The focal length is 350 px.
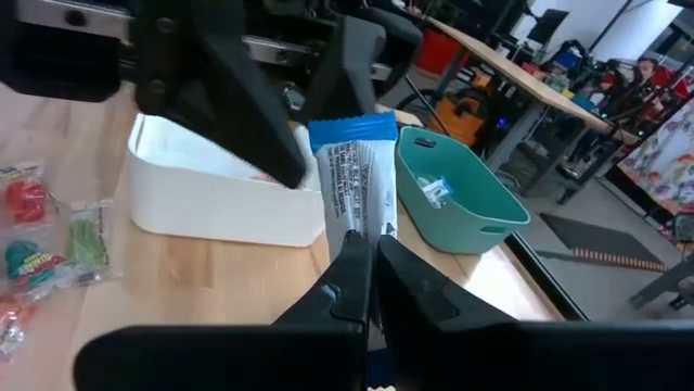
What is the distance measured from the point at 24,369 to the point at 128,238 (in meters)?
0.11

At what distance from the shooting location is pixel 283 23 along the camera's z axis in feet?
0.53

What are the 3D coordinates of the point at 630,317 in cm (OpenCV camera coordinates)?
(187.9, 81.9, 230.2)

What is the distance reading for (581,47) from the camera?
10.591ft

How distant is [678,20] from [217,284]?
4.49 meters

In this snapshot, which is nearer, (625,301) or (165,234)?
(165,234)

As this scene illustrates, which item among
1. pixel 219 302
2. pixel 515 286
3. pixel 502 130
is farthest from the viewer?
pixel 502 130

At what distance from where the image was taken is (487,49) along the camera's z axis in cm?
307.5

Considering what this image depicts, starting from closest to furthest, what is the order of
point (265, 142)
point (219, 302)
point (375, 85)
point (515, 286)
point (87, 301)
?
point (265, 142)
point (375, 85)
point (87, 301)
point (219, 302)
point (515, 286)

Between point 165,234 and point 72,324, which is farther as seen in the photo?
point 165,234

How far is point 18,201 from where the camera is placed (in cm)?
27.0

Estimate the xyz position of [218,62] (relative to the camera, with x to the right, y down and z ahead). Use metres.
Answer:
(-0.042, -0.043, 0.117)

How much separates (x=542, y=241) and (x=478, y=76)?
187.4cm

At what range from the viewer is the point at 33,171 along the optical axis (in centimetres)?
29.8

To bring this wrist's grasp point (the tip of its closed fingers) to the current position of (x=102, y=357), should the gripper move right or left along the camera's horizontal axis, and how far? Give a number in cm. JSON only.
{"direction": "left", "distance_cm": 3.4}

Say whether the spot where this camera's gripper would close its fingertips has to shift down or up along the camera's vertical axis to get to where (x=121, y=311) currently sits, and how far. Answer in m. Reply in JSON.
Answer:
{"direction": "down", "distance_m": 0.065}

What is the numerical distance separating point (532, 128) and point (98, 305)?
3.42 m

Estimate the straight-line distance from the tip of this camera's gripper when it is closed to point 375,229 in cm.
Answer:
0.9

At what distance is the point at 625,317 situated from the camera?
7.466ft

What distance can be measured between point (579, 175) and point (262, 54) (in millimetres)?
4002

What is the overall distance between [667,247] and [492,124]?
2529mm

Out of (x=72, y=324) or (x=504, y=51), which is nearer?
(x=72, y=324)

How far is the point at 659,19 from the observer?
3.21 metres

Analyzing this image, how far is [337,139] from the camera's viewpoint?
123mm

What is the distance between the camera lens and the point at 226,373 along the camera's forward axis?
35 mm

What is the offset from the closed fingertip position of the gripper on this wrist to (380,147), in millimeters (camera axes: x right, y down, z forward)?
(1, -35, 14)

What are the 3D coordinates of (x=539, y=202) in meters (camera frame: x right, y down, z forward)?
(1.777, 0.084, 3.220)
